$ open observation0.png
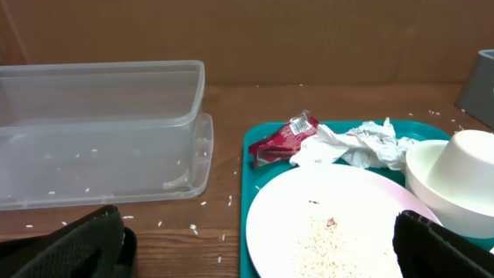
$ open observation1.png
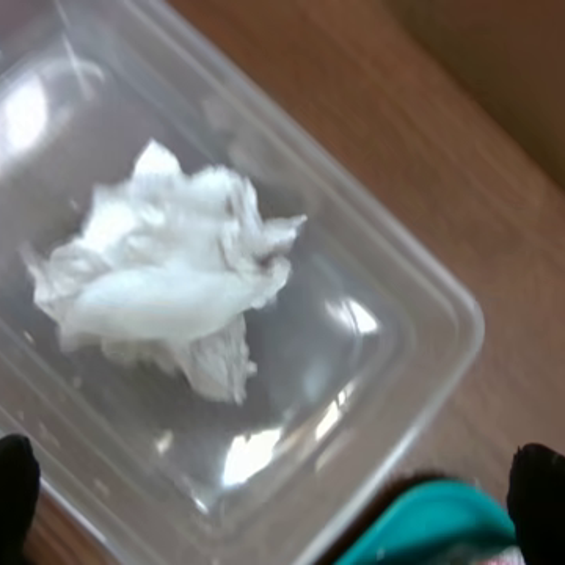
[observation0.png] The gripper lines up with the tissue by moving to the right.
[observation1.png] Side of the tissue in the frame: left.
